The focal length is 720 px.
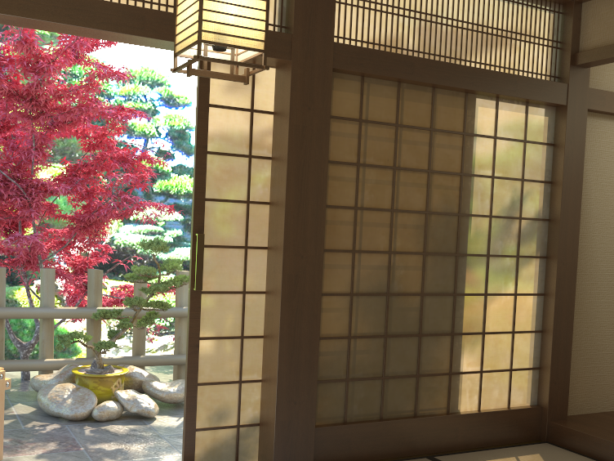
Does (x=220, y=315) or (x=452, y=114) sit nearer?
(x=220, y=315)

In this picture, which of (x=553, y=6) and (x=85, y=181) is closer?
(x=553, y=6)

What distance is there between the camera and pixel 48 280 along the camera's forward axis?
5933 millimetres

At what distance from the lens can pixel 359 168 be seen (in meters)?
4.21

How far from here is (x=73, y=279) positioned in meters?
6.78

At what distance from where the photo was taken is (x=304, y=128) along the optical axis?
12.9ft

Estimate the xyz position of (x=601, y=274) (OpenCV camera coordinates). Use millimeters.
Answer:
(2059, 310, 5196)

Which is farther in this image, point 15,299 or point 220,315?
point 15,299

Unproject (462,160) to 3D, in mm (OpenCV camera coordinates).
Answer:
(960, -430, 4572)

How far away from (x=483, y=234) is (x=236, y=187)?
1.70 meters

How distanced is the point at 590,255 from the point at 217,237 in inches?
108

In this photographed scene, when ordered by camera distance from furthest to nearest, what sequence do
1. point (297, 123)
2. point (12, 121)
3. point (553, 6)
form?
point (12, 121) → point (553, 6) → point (297, 123)

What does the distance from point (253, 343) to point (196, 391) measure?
0.42m

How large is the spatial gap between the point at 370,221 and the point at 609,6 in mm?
2092

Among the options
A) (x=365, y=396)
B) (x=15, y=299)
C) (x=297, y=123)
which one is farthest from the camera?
(x=15, y=299)

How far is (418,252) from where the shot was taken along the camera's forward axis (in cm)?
444

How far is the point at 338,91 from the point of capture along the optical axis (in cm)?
413

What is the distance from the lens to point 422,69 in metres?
4.30

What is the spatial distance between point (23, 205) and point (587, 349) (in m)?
4.67

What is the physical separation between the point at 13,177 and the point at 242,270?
3.24 meters

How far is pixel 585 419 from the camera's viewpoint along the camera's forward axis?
4.99 metres

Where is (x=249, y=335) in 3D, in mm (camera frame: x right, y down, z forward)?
(-322, 586, 4011)

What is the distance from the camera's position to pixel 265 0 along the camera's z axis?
2197 mm
